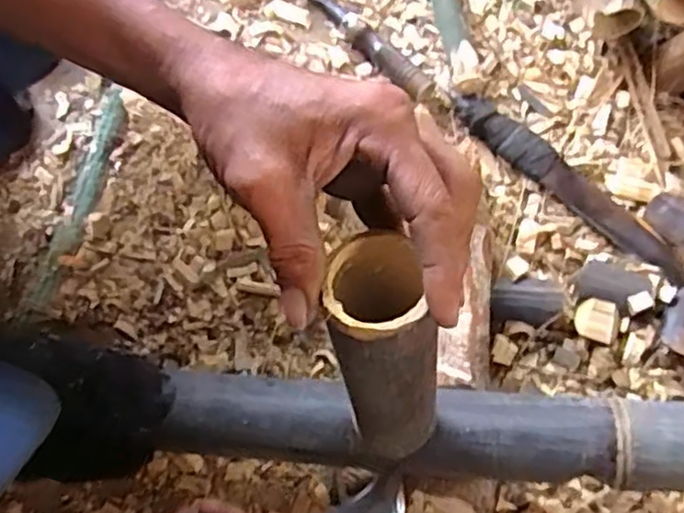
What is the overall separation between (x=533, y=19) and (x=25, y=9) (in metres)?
0.492

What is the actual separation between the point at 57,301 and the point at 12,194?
0.366 feet

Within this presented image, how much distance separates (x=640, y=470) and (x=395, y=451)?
165mm

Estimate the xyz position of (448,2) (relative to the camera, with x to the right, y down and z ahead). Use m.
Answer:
(0.099, -0.238, 0.631)

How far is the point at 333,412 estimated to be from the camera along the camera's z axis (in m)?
0.484

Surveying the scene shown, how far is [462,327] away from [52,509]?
1.189ft

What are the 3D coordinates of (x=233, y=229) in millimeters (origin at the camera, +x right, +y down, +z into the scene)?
(-97, -24, 606)

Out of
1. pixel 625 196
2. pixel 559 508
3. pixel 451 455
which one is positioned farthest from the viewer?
pixel 625 196

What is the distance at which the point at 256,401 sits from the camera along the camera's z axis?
1.624ft

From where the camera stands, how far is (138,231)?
60.8cm

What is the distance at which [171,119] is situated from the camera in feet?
2.078

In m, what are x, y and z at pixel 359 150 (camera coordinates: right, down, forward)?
(0.007, -0.046, 0.291)

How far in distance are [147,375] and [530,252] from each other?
1.101 feet

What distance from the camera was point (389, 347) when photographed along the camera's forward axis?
0.995 ft

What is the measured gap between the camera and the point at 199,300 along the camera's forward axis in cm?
59.5

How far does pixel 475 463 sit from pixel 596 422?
8.7 cm

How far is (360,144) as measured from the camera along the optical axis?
289 mm

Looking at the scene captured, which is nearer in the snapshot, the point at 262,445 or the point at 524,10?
the point at 262,445

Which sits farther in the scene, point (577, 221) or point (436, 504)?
point (577, 221)

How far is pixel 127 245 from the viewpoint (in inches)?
23.78

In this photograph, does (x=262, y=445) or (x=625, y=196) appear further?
(x=625, y=196)

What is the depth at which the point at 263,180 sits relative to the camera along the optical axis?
0.284m

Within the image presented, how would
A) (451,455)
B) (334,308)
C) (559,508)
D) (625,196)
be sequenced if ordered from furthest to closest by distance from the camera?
(625,196) → (559,508) → (451,455) → (334,308)
